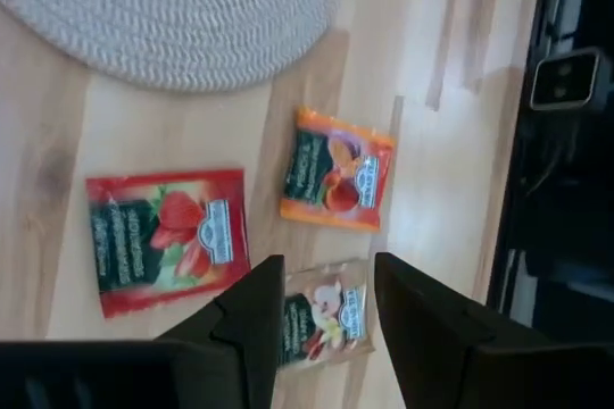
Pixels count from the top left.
The jaws are nearer to one of the red sachet seen at [164, 236] and the orange sachet seen at [338, 183], namely the red sachet.
The distance between the lens and the pale sachet seen at [323, 322] is 23.0cm.
Viewed through the wrist-mounted camera, the pale sachet seen at [323, 322] is displaced vertically from the gripper's boresight by 8.9cm down.
